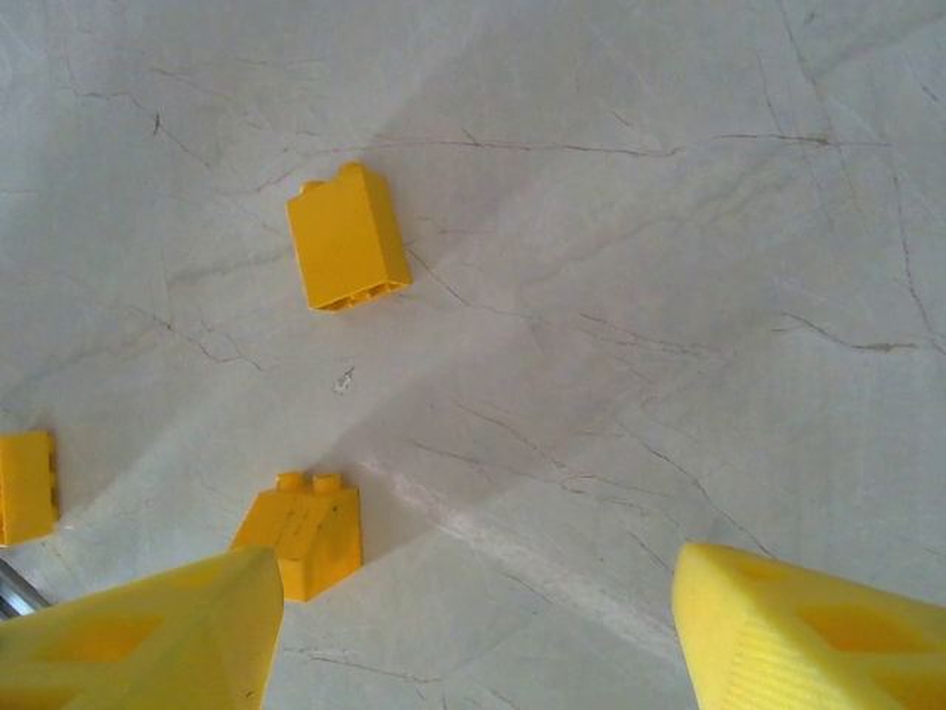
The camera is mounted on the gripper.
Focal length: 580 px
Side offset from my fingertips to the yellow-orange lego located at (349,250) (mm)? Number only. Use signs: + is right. -39
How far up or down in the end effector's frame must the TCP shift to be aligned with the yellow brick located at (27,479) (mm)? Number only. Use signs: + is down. 91
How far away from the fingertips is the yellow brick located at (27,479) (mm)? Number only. 259
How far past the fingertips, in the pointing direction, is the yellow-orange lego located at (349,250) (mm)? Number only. 113
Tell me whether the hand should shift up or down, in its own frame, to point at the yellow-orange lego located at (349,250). up
